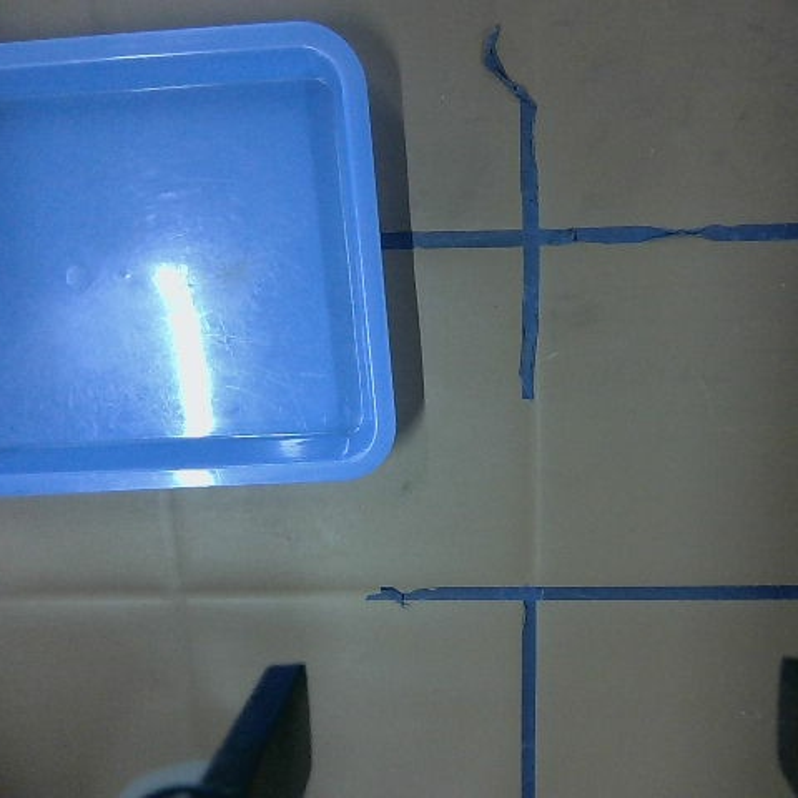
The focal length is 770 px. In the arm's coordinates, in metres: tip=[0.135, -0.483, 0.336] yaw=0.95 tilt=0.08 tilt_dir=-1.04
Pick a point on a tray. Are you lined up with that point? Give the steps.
Tray: pixel (163, 250)
Where the gripper would land: (518, 393)
Offset right in the image ≈ -0.218 m
Offset up in the image ≈ 0.096 m
Image right, in the arm's axes = (cos(yaw), sin(yaw)) = (cos(0.95), sin(0.95)) = (0.582, 0.813)
Image up, in the arm's axes = (-sin(yaw), cos(yaw)) = (-0.813, 0.582)
Move = offset right × image right + offset up × image up = -0.218 × (0.582, 0.813) + 0.096 × (-0.813, 0.582) = (-0.205, -0.121) m
New position = tip + move = (0.135, -0.483) + (-0.205, -0.121) = (-0.070, -0.604) m
Distance to move = √((-0.205)² + (-0.121)²) = 0.238 m
Lined up (within 0.02 m)? 0.238 ≥ 0.02, so no
